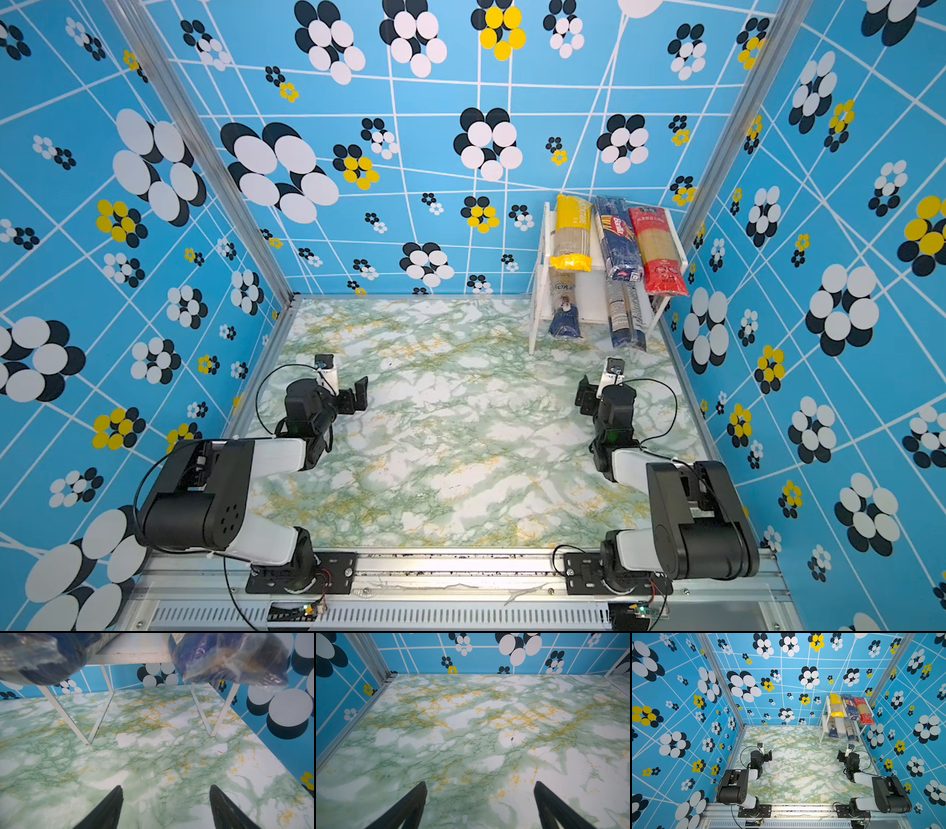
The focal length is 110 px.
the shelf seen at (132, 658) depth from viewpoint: 13.6 centimetres.
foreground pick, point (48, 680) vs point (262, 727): Point (48, 680).
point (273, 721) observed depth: 27.5 centimetres.
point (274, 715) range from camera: 27.2 centimetres.
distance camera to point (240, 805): 17.0 centimetres.
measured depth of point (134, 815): 16.0 centimetres.
